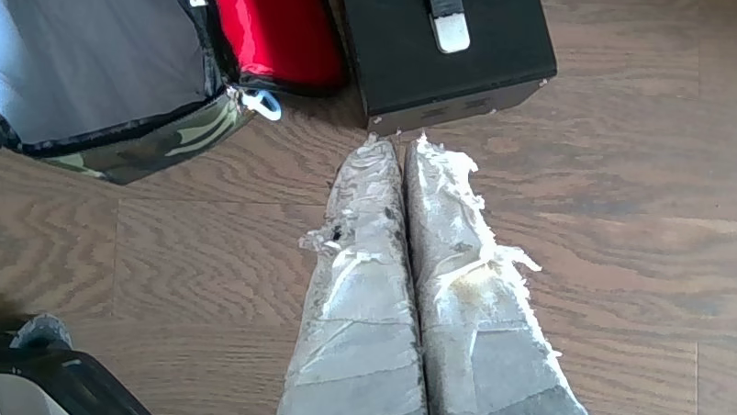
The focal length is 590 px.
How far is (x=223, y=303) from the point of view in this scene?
618mm

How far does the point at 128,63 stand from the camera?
628 mm

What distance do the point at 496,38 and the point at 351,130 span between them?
0.642 feet

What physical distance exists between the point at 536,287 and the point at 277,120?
1.067ft

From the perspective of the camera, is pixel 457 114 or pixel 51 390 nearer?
pixel 51 390

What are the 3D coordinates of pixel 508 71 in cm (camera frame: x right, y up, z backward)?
(11.6, 11.3, -49.2)

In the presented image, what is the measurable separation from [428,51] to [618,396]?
1.334 ft

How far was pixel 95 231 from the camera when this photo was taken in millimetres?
620

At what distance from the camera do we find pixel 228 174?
0.625 m

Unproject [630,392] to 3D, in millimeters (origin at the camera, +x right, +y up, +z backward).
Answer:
(271, -192, -620)

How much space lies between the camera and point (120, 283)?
61.8 centimetres

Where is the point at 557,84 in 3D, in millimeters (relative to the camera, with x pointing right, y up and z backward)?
(202, 133, -635)

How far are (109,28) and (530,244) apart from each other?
1.678 ft

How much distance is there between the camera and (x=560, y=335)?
2.035 ft

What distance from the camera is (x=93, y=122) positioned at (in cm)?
62.4

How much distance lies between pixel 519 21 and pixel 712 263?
1.133ft

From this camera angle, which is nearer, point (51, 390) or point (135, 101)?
point (51, 390)

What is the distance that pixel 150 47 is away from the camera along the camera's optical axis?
24.77 inches

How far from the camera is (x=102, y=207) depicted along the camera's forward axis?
0.622 metres

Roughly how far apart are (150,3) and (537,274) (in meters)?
0.509
